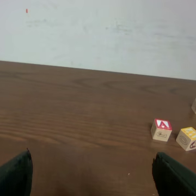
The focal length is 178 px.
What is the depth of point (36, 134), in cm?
33.2
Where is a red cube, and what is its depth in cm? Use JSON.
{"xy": [162, 129], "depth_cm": 33.6}
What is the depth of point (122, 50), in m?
0.572
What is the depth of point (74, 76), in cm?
54.8
